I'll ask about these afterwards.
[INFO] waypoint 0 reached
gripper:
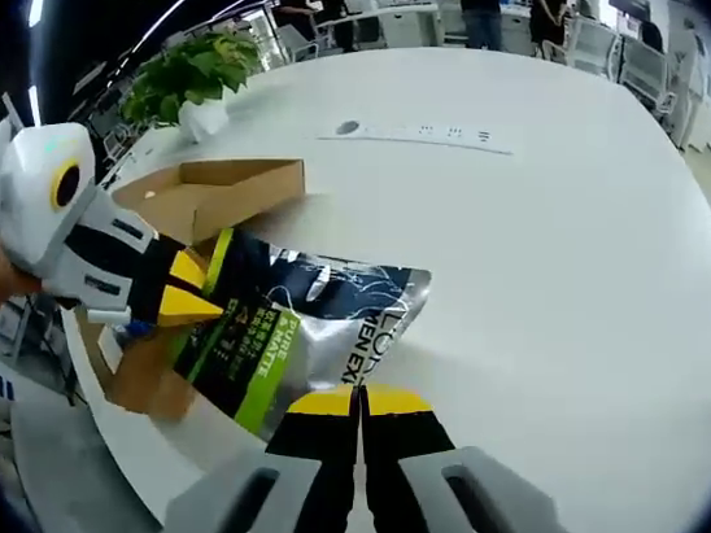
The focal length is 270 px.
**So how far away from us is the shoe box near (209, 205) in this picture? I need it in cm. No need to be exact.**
20 cm

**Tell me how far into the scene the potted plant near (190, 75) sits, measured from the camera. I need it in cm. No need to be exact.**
42 cm

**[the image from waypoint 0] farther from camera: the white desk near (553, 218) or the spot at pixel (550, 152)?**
the spot at pixel (550, 152)

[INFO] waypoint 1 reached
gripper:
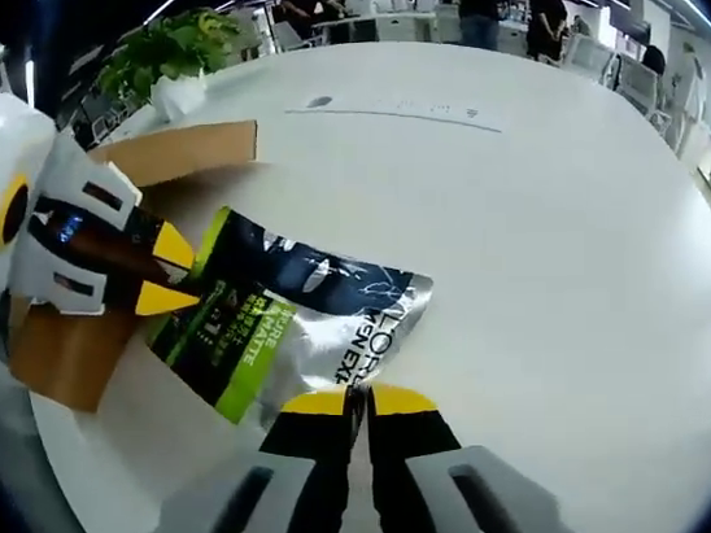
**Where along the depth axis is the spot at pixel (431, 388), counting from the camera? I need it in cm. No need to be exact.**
12 cm

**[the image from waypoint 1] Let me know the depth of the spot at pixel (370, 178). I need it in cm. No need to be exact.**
22 cm

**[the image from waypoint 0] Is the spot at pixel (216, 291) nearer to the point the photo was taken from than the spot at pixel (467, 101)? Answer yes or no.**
yes

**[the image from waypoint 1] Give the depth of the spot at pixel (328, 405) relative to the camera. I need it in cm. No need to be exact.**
9 cm

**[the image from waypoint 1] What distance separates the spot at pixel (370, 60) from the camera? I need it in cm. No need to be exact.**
49 cm

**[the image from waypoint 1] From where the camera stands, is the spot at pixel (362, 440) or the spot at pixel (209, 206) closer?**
the spot at pixel (362, 440)

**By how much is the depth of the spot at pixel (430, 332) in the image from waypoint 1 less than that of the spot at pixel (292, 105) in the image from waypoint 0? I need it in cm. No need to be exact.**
40 cm

